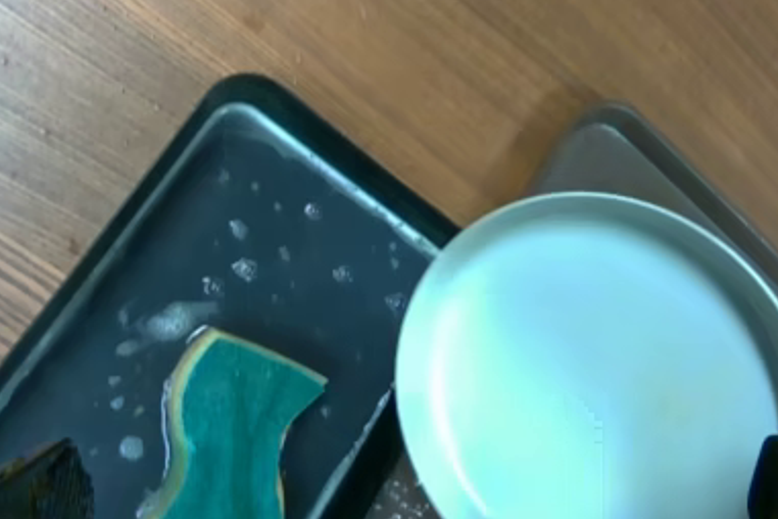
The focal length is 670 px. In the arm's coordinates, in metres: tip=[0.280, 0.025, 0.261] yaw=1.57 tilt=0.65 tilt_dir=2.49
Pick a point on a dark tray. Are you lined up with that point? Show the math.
Dark tray: pixel (648, 139)
Spot straight below the gripper: (201, 322)
Offset right in the image ~ 0.297 m
Offset up in the image ~ 0.119 m
Image right, in the arm's axes = (cos(yaw), sin(yaw)) = (cos(1.57), sin(1.57)) = (0.001, 1.000)
Image up, in the arm's axes = (-sin(yaw), cos(yaw)) = (-1.000, 0.001)
Move = offset right * image right + offset up * image up = 0.297 * (0.001, 1.000) + 0.119 * (-1.000, 0.001) = (-0.119, 0.297) m
New position = tip + move = (0.280, 0.025) + (-0.119, 0.297) = (0.161, 0.322) m
Distance to move = sqrt((-0.119)**2 + 0.297**2) = 0.320 m
Lined up (within 0.02 m)? 0.320 >= 0.02, so no
